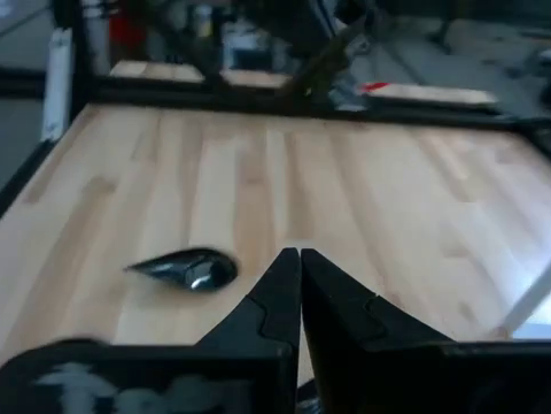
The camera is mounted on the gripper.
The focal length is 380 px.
the teardrop plate len = 9.2 cm
depth to the teardrop plate = 32.4 cm
required jaw opening for the teardrop plate = 3.5 cm
